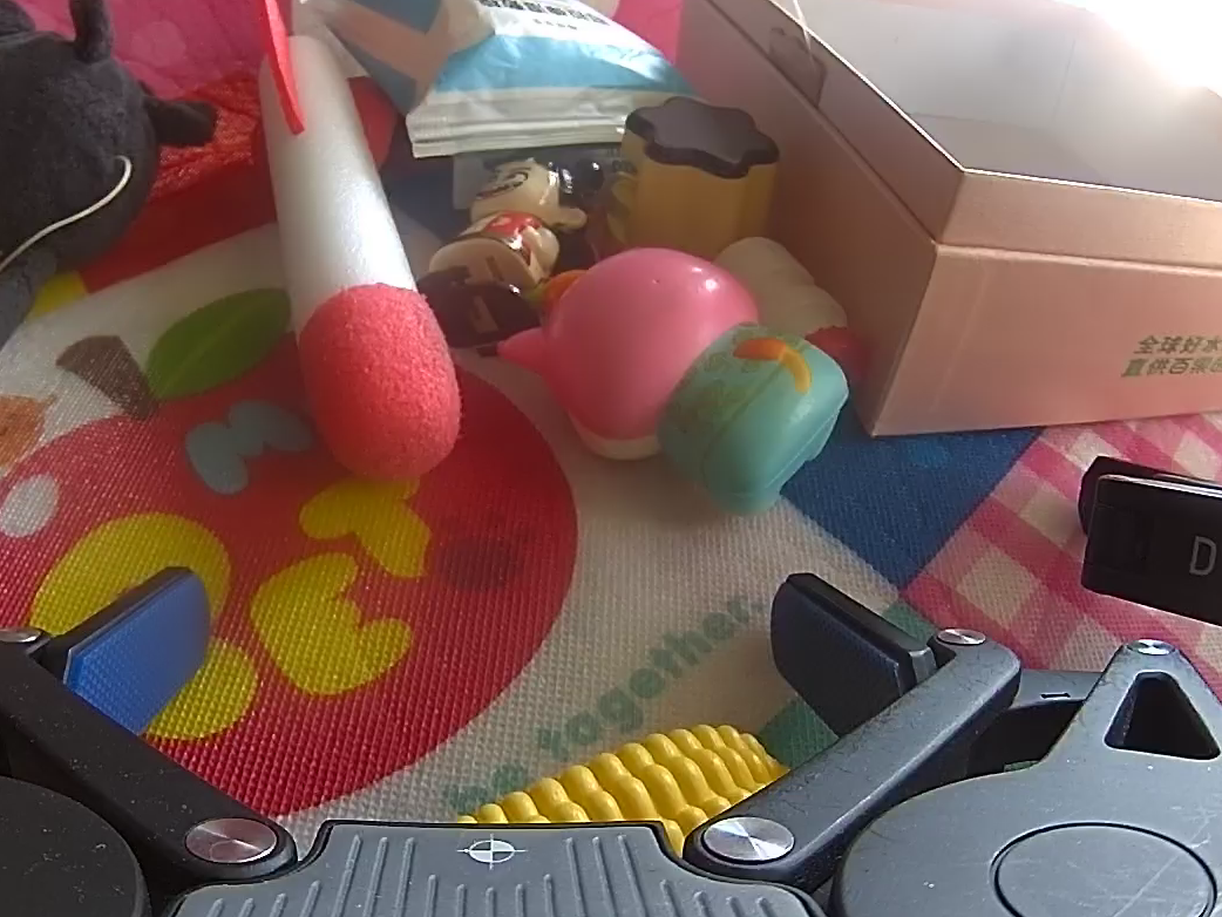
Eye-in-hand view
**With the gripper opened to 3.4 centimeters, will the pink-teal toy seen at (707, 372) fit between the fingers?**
No

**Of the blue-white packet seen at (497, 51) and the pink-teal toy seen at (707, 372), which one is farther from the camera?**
The blue-white packet

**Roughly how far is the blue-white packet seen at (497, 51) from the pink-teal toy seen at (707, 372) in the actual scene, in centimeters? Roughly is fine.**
Approx. 11 centimeters

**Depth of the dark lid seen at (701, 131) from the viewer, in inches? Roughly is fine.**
Approx. 8 inches

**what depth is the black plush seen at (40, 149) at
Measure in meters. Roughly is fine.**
Approx. 0.21 meters

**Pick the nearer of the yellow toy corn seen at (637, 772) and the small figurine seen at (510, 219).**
The yellow toy corn

